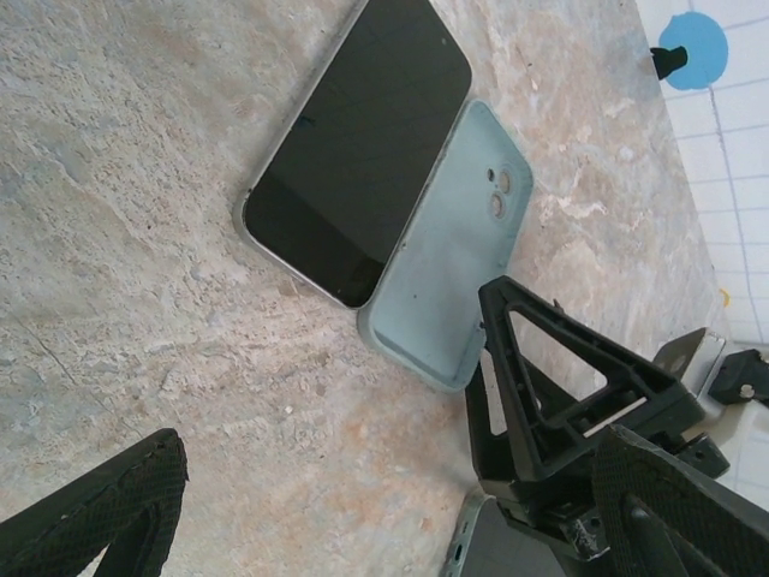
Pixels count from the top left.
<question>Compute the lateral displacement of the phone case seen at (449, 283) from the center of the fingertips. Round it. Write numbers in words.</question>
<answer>three centimetres to the right</answer>
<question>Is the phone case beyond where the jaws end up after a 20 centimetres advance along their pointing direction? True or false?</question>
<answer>false</answer>
